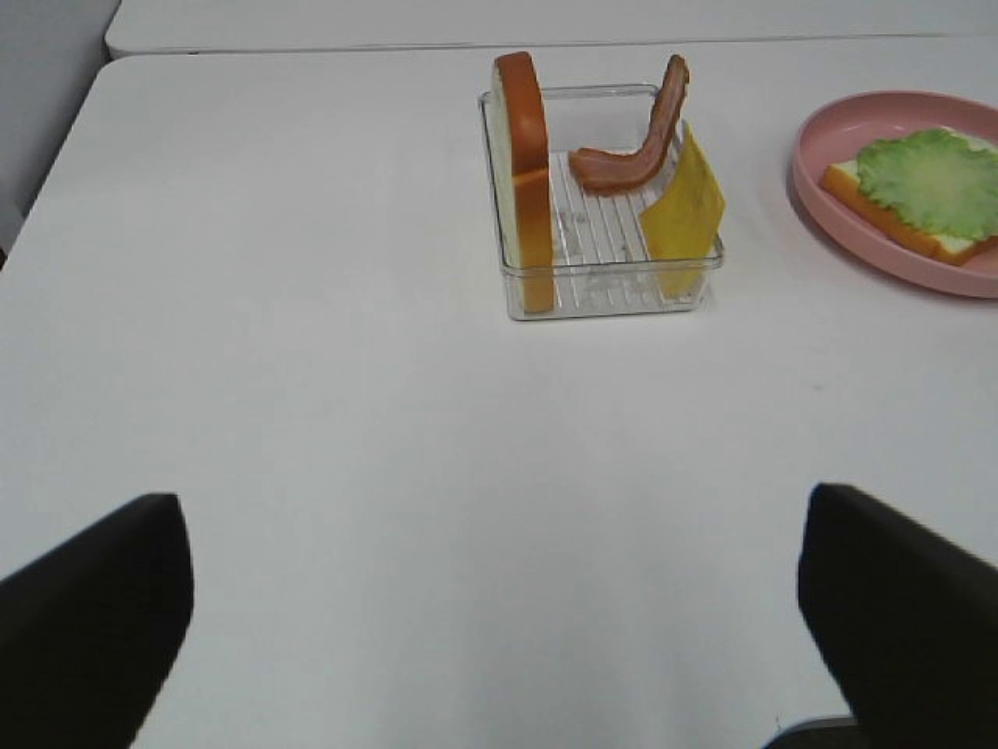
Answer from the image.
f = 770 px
(1) How do I reposition the tool tip sideways and up or down so it's aimed at the toast slice near [521, 167]? A rough figure will do.
Solution: right by 2 cm and up by 1 cm
(2) Estimate how far the yellow cheese slice near [680, 222] sits to the left or right of the gripper tips.
[A] left by 13 cm
[B] right by 13 cm
Solution: B
(3) How far should I advance the hand so its fingertips are level with the yellow cheese slice near [680, 222]?
[A] 39 cm
[B] 80 cm
Solution: A
(4) What is the depth gap between the gripper fingertips and the toast slice near [521, 167], along the approach direction only?
[A] 67 cm
[B] 32 cm
Solution: B
